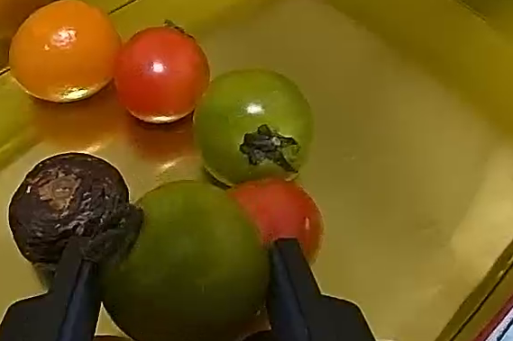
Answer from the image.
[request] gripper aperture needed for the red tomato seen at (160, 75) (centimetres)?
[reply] Approx. 3.0 centimetres.
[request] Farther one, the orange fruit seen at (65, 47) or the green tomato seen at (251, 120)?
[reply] The orange fruit.
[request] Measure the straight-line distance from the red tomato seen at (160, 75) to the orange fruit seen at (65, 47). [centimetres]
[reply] Approx. 3.3 centimetres.
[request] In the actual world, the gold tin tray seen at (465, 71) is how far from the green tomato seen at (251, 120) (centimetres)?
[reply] Approx. 10.6 centimetres.
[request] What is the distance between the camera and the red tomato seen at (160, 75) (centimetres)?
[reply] Approx. 17.1 centimetres.
